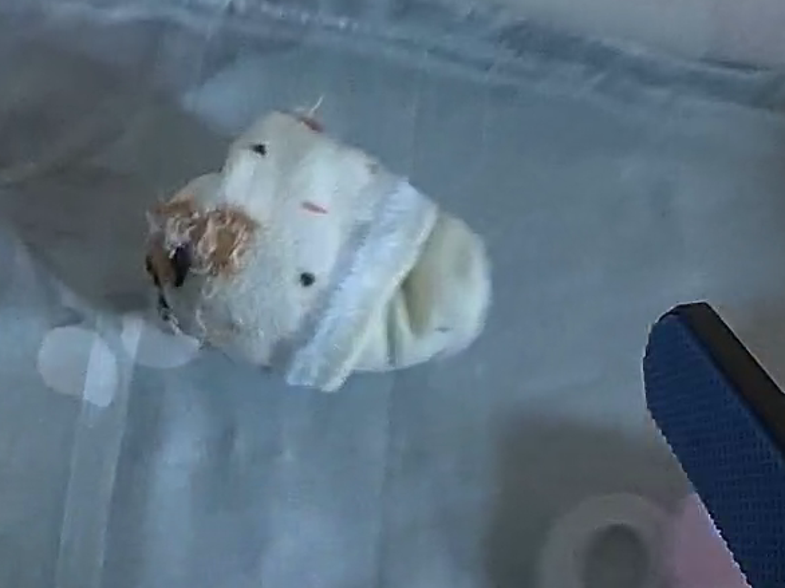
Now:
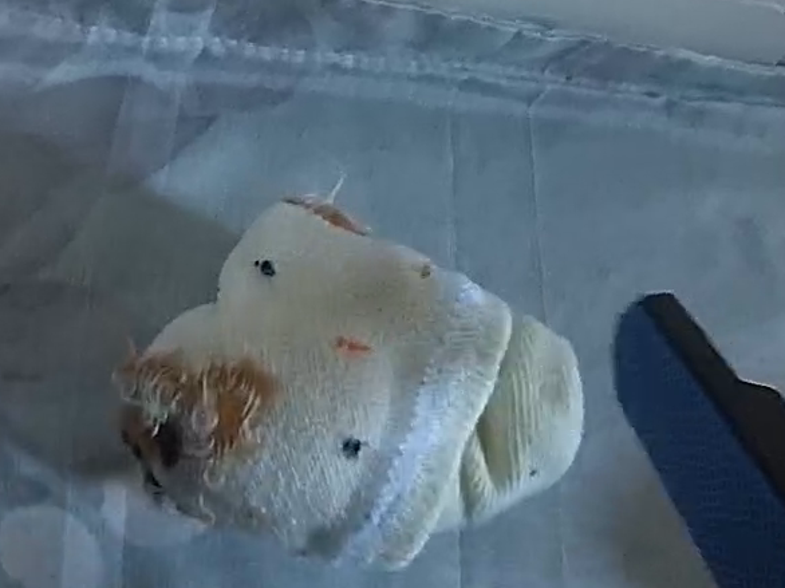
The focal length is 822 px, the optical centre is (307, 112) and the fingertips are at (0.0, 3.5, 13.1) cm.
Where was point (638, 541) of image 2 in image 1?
[538, 422]
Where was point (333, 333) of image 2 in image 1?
[302, 199]
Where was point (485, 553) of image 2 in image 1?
[410, 404]
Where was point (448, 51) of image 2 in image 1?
[419, 22]
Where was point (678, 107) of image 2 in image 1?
[611, 87]
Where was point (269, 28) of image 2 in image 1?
out of view
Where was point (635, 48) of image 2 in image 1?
[572, 33]
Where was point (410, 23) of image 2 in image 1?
out of view
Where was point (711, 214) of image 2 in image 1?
[631, 178]
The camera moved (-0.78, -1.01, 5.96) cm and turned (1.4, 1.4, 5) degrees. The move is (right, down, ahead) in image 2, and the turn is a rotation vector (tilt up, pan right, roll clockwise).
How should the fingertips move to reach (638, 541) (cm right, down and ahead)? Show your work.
Same point in image 1: (538, 422)
Lens distortion: too large to triangulate
Depth ≈ 16.2 cm
Right of the camera ≈ 7.8 cm
Down from the camera ≈ 10.1 cm
Offset = (right, down, depth) - fingertips = (7.8, 10.1, 16.2) - (0.0, 3.5, 13.1) = (7.8, 6.6, 3.1) cm
If I closed now, would that point be between the fingertips? no
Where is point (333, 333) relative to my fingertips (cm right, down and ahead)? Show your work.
Same point in image 1: (302, 199)
Lens distortion: small
With the camera's turn undone = (302, 199) rotated by (-1.4, -1.4, -5) degrees = (290, 220)
Parallax in y = 220 - 333 = -113 px
Pixels from centre = 220 - 112 = 108 px
Depth = (focal length × move down - pixels from centre × move ahead) / parallax = (822 × (-1.01) - 108 × 5.96) / (-113) = (-830.22 - 643.68) / (-113) = -1473.9 / (-113) = 13.0 cm
Right of the camera = (x - centre x) × depth / focal length = (333 - 307) × 13.0 / 822 = 0.4 cm
Down from the camera = (y - centre y) × depth / focal length = (333 - 112) × 13.0 / 822 = 3.5 cm
Offset = (right, down, depth) - fingertips = (0.4, 3.5, 13.0) - (0.0, 3.5, 13.1) = (0.4, 0.0, -0.1) cm
If I closed now, would that point be between the fingertips? yes
